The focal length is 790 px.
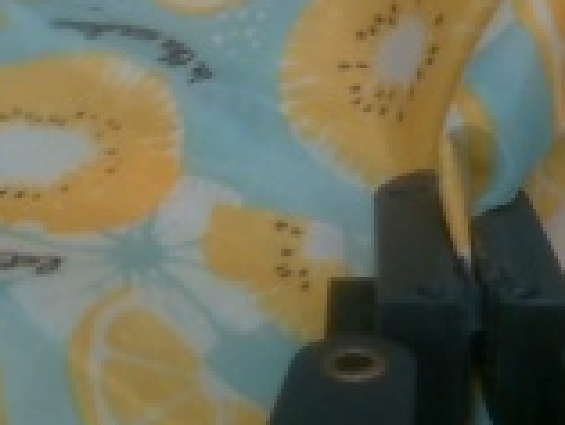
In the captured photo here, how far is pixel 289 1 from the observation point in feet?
0.52

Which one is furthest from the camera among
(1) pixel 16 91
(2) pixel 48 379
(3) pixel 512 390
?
(1) pixel 16 91

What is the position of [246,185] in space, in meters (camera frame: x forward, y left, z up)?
(0.135, 0.006, 0.005)

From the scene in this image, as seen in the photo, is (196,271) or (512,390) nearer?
(512,390)

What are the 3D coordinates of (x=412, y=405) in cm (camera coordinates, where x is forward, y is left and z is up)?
(6.4, -1.1, -1.6)

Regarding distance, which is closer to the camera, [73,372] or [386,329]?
[386,329]

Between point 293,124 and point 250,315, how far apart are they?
4.0cm

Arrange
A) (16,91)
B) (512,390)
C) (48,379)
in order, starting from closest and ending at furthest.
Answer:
(512,390)
(48,379)
(16,91)

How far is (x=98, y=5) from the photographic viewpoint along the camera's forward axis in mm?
169

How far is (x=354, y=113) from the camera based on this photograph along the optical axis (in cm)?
14.0

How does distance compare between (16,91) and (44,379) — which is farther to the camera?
(16,91)

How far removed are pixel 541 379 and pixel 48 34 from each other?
5.11 inches

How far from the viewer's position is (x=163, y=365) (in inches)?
4.56

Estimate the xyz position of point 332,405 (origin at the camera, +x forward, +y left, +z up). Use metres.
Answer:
(0.064, -0.004, -0.016)

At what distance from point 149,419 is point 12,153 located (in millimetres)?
64

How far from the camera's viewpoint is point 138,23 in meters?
0.17

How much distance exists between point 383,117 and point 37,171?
0.06 metres

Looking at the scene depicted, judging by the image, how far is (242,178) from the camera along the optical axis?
0.447ft

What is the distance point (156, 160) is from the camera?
0.467ft

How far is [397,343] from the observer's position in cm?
7.1

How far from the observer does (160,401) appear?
0.369ft

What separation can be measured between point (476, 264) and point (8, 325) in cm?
7.3

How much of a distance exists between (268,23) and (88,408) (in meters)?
0.08
